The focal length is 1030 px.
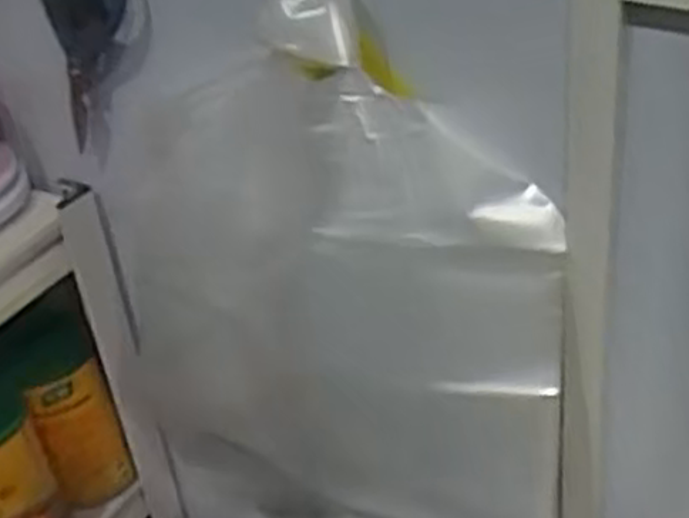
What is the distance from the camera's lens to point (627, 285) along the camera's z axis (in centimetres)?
68.9

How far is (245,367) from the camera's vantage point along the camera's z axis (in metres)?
0.818

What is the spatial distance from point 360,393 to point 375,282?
3.90 inches

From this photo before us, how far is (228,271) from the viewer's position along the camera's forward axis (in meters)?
0.802

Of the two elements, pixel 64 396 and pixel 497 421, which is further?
pixel 64 396

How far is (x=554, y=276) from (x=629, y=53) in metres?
0.167

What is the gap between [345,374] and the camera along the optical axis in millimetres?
764

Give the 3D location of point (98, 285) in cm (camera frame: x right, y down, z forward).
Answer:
(-22.7, 2.4, 98.5)

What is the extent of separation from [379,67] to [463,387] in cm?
23.5

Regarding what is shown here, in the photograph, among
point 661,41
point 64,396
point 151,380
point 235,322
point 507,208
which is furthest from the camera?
point 64,396

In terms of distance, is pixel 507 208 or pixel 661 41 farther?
pixel 507 208

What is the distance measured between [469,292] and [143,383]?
1.197 feet

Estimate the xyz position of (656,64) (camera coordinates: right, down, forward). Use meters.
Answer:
(0.188, -0.118, 0.609)

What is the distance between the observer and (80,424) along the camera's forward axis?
43.91 inches

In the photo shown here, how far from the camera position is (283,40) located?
71.2 cm

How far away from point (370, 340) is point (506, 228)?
127 mm

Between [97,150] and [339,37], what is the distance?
33.6 cm

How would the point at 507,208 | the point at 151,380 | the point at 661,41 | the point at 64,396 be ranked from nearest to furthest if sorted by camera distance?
the point at 661,41
the point at 507,208
the point at 151,380
the point at 64,396

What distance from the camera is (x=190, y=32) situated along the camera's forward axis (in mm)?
863

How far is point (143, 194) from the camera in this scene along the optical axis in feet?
2.981

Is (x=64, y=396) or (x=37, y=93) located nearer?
(x=37, y=93)

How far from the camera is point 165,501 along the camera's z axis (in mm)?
1227

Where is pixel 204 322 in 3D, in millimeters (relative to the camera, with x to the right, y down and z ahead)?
(-111, 50, 838)
